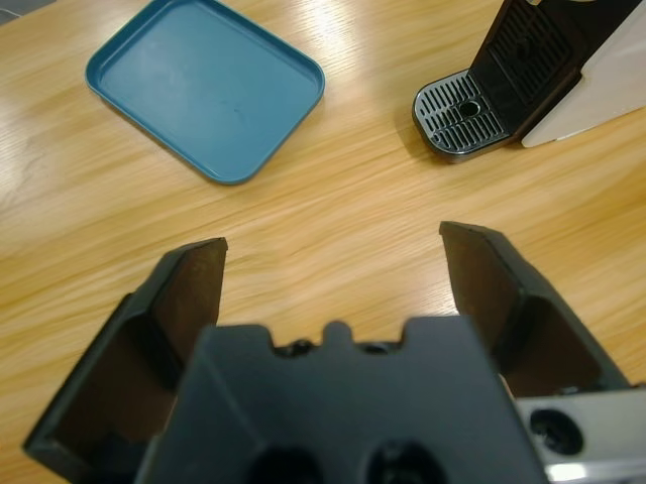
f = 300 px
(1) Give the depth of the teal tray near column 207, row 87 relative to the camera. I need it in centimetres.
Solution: Approximately 32.4 centimetres.
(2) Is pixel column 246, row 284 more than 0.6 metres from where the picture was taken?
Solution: No
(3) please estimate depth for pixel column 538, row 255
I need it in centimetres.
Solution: Pixel column 538, row 255 sits about 28.7 centimetres away.
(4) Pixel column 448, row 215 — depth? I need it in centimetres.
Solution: 29.6 centimetres, roughly.
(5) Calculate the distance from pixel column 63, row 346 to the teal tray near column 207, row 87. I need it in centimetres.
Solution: Around 29.6 centimetres.
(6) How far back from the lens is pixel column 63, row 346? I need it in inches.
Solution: It's roughly 10.8 inches from the lens.
